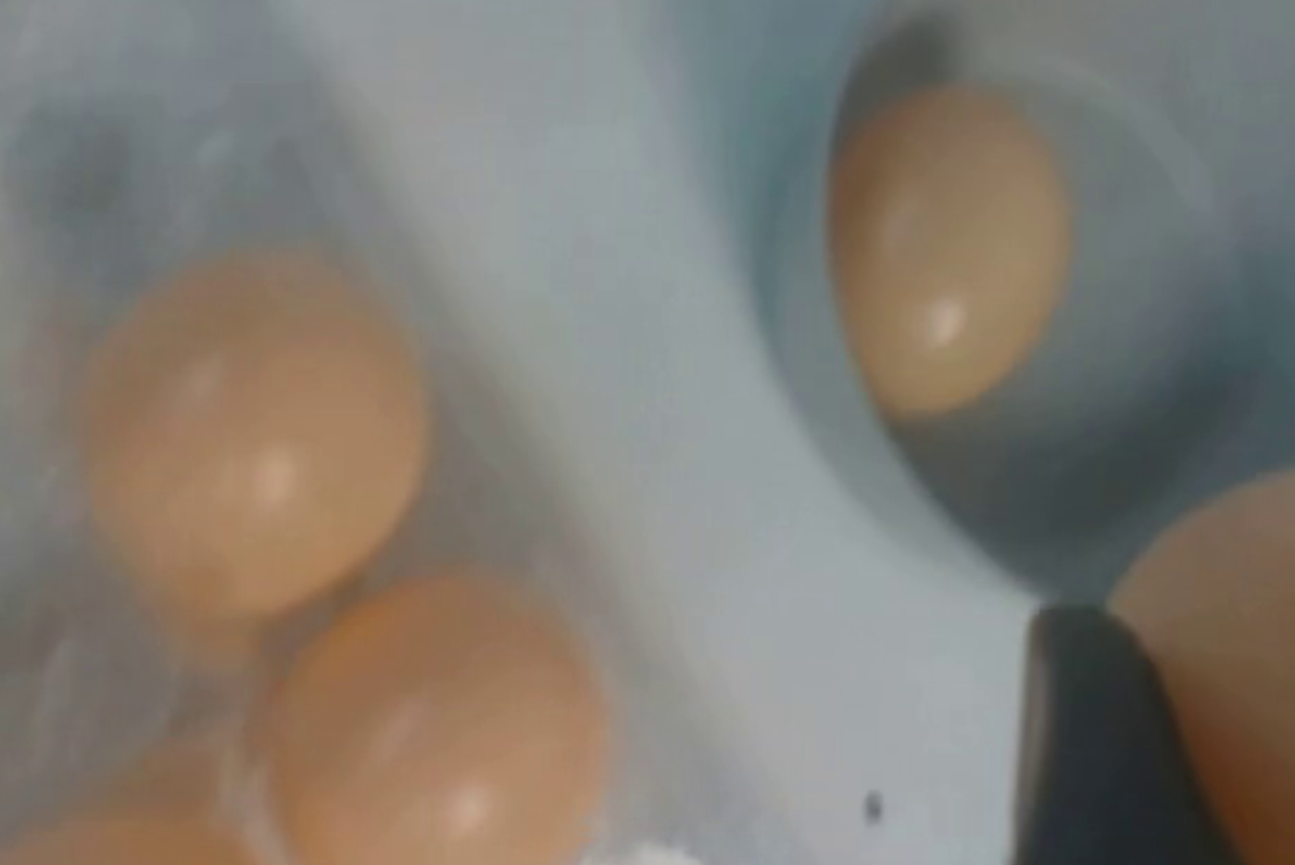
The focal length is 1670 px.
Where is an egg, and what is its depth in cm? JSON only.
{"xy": [951, 204], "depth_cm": 26.1}
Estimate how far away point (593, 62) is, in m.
0.28
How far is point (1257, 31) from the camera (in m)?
0.30
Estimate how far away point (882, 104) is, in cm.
27.5
